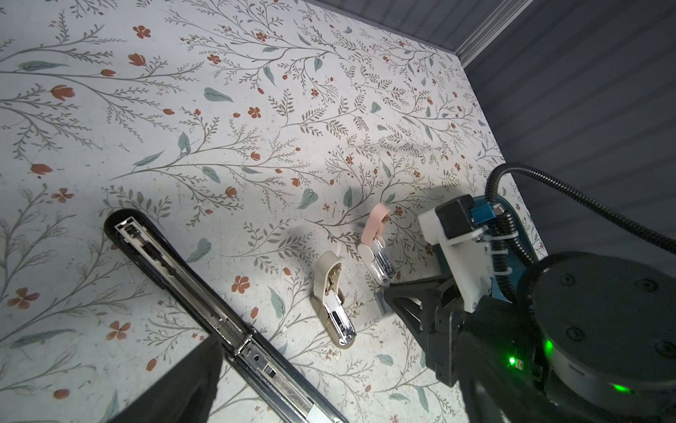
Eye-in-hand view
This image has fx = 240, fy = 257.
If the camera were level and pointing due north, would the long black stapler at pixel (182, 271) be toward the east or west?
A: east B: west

B

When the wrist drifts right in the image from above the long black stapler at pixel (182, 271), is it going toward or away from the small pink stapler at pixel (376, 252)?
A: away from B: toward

B

